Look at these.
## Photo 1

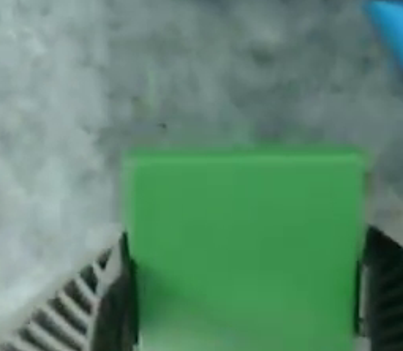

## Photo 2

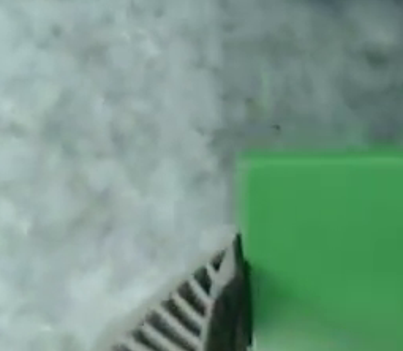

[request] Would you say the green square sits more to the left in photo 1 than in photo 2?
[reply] yes
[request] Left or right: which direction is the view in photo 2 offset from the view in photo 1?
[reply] left
